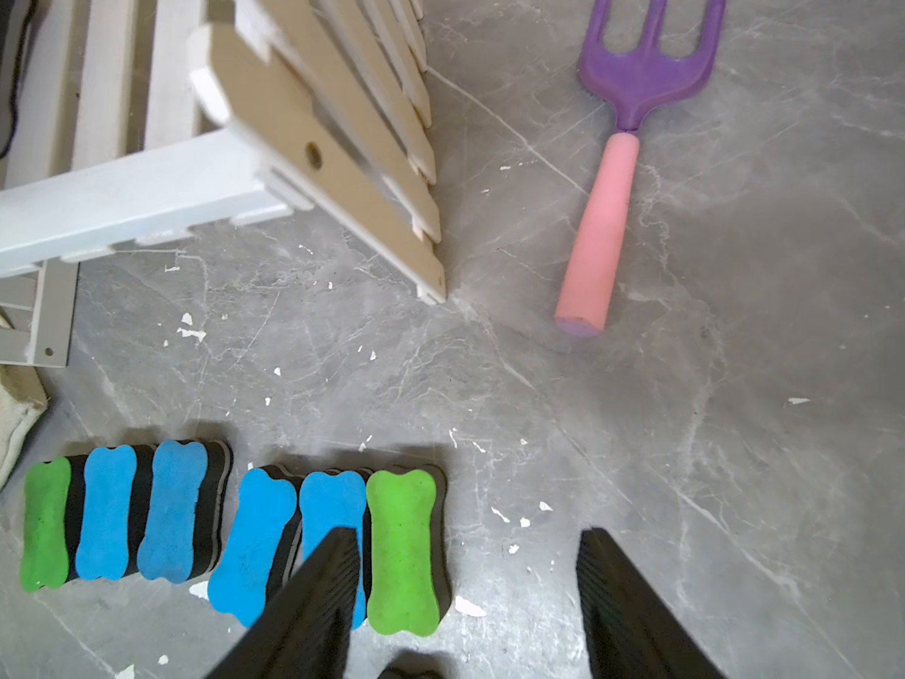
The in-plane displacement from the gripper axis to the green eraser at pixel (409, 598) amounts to 0.026 m to the left and 0.115 m down.
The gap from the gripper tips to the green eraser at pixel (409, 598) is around 0.131 m.
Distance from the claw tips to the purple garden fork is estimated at 0.244 m.
